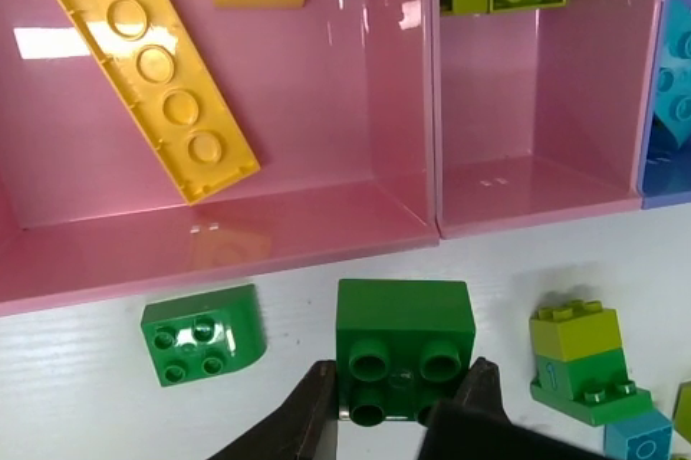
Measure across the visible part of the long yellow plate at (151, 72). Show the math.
Actual size ≈ 3.1 cm
Edge pixels: (114, 88), (191, 40)
Size in pixels = √((191 − 114)² + (88 − 40)²) = 91 px
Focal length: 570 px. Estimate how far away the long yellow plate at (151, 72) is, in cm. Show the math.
Distance = focal length × actual size / size in pixels = 570 × 3.1 / 91 = 19.4 cm
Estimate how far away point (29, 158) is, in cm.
20.7
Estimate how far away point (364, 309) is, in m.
0.134
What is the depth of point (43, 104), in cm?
20.1
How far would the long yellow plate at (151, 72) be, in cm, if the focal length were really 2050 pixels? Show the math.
Distance = focal length × actual size / size in pixels = 2050 × 3.1 / 91 = 69.8 cm
